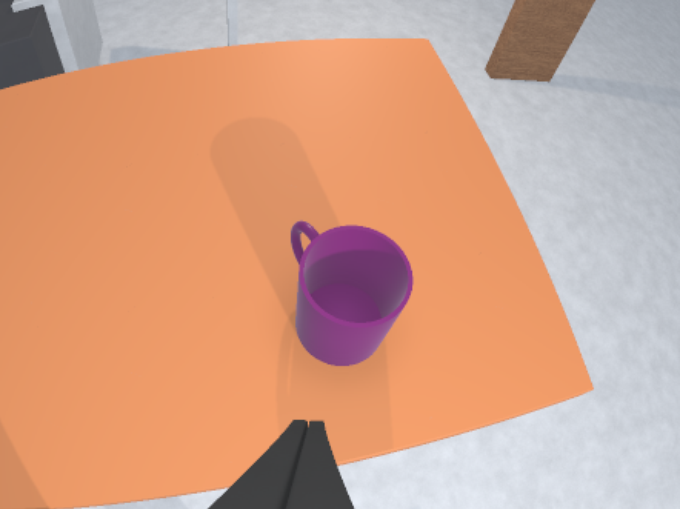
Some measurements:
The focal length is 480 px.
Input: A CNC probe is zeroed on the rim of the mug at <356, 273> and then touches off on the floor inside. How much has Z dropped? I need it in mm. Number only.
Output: 100
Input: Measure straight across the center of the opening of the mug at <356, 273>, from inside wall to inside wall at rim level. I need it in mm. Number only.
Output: 85
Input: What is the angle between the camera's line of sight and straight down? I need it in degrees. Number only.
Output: 31
